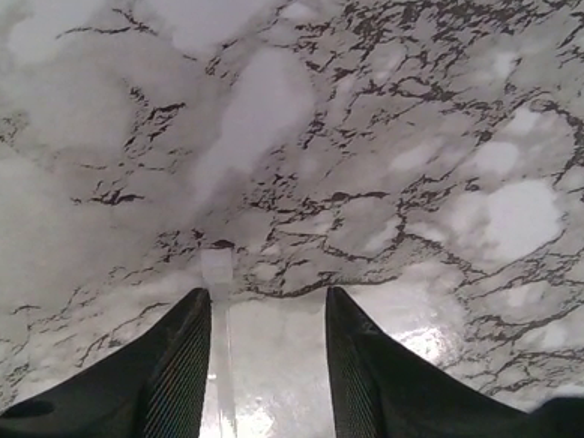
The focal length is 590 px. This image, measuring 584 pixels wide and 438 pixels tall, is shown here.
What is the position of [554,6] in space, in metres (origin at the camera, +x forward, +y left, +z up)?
(0.137, -0.060, 0.049)

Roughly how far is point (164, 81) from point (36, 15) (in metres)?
0.030

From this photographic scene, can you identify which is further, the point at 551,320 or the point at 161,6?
the point at 551,320

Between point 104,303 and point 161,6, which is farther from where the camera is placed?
point 104,303

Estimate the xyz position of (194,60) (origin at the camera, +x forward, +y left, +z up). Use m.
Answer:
(0.133, 0.022, 0.036)

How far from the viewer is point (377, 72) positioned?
0.453 feet

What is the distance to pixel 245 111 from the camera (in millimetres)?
138

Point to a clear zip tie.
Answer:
(230, 395)

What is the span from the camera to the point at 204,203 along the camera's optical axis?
0.144 metres

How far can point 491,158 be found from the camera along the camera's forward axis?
147mm

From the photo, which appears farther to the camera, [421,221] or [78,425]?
[421,221]

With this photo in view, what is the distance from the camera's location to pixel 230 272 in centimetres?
15.1

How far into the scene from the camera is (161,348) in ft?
0.328

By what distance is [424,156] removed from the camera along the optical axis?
14.6cm

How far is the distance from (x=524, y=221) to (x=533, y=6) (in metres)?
0.052

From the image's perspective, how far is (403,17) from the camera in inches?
5.30

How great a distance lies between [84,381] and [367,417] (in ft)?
0.138

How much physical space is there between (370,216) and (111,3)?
7.8 centimetres
